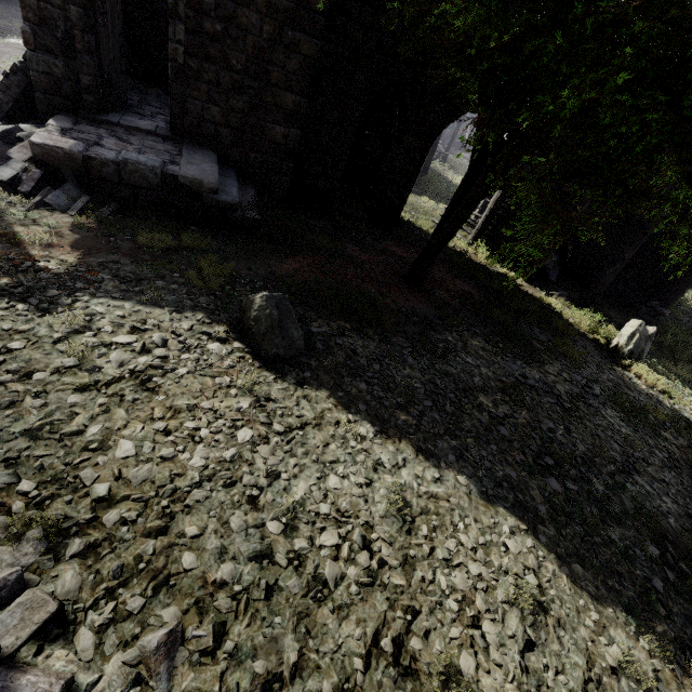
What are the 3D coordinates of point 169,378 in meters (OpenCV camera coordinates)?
(-2.28, 0.43, 4.46)

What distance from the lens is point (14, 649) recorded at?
2219mm

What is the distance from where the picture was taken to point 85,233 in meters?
6.50

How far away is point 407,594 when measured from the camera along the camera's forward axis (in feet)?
11.3

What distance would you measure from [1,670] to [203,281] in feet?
17.9

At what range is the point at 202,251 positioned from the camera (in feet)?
24.3

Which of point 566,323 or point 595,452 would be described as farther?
point 566,323

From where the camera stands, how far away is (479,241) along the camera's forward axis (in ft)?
48.4

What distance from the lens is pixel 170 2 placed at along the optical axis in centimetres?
755

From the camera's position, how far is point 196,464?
145 inches

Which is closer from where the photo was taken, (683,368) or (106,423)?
(106,423)

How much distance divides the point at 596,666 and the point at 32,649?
4999mm

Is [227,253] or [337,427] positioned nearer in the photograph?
[337,427]

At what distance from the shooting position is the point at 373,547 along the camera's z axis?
3676 mm

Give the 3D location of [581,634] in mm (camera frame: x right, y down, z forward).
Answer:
(2570, 3149, 3781)

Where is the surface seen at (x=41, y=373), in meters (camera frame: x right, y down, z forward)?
(-3.44, 0.31, 3.91)

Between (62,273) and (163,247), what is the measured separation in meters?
1.87

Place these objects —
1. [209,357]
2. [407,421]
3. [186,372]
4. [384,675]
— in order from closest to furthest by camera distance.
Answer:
[384,675], [186,372], [209,357], [407,421]

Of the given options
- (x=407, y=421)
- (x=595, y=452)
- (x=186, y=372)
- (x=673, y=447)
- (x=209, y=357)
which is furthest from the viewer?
(x=673, y=447)

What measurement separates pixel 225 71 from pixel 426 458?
995 centimetres

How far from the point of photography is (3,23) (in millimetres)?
19016

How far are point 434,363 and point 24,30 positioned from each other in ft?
35.7

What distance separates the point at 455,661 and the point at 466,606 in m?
0.52
